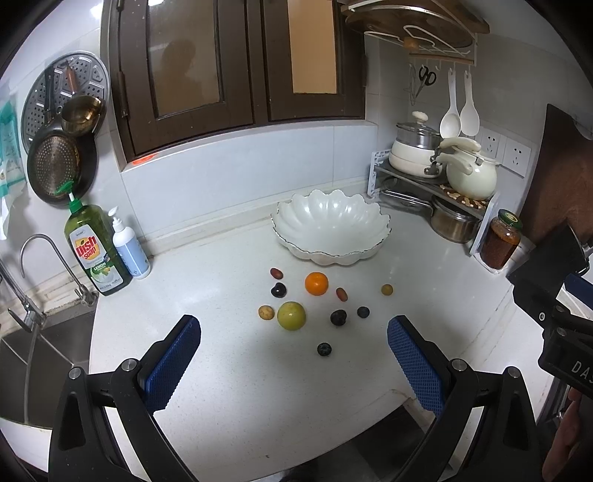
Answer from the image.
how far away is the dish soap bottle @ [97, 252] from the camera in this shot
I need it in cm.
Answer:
36.9 centimetres
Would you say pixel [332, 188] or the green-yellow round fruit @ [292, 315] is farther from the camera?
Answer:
pixel [332, 188]
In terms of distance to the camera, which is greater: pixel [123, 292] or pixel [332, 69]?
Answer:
pixel [332, 69]
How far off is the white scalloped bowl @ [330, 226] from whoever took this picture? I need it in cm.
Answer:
59.5 centimetres
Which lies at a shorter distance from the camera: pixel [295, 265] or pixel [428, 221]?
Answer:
pixel [295, 265]
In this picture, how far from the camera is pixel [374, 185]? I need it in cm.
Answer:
70.2 centimetres
